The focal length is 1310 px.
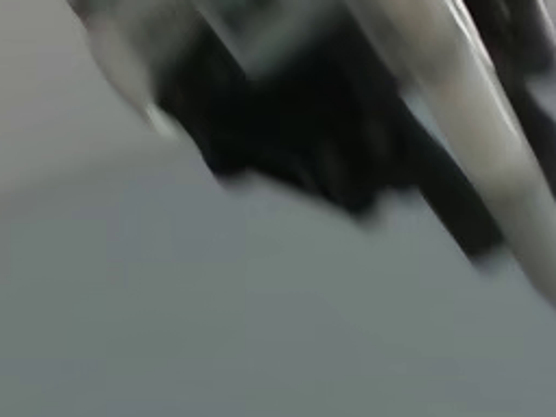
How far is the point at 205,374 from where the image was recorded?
68.2 centimetres

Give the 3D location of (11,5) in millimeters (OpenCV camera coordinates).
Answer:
(-163, -124, 822)

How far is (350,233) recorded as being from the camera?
0.784 meters

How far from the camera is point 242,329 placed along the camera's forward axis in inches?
28.13

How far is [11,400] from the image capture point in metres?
0.678

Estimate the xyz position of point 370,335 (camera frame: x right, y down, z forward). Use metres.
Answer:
(0.049, 0.068, 0.700)

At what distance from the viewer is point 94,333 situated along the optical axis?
722mm

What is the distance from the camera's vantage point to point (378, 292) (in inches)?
28.82

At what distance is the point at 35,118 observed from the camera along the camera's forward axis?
0.863m

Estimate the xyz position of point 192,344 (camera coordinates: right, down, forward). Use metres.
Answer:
(-0.046, 0.073, 0.707)

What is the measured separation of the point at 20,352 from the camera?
71.2 cm

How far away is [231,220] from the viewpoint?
31.77 inches

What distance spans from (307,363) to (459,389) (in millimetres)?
81
